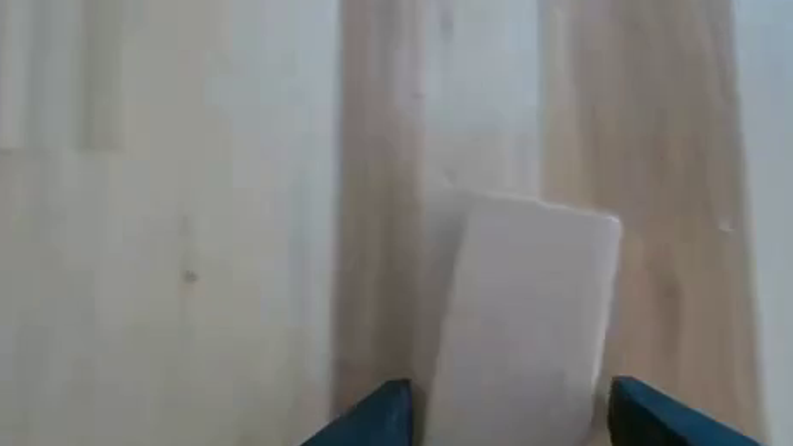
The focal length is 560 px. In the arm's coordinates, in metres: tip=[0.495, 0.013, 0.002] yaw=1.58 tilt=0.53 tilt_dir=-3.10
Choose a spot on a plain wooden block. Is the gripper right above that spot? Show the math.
Plain wooden block: at (518, 367)
Spot straight below the gripper: (520, 401)
Offset right in the image ≈ 0.000 m
Offset up in the image ≈ 0.006 m
Image right, in the arm's axes = (cos(yaw), sin(yaw)) = (cos(1.58), sin(1.58)) = (-0.009, 1.000)
Image up, in the arm's axes = (-sin(yaw), cos(yaw)) = (-1.000, -0.009)
Move = offset right · image right + offset up · image up = 0.000 · (-0.009, 1.000) + 0.006 · (-1.000, -0.009) = (-0.006, 0.000) m
Target = tip + move = (0.495, 0.013) + (-0.006, 0.000) = (0.489, 0.013) m
Length of the move = √((-0.006)² + 0.000²) = 0.006 m
Lined up (within 0.02 m)? 0.006 < 0.02, so yes
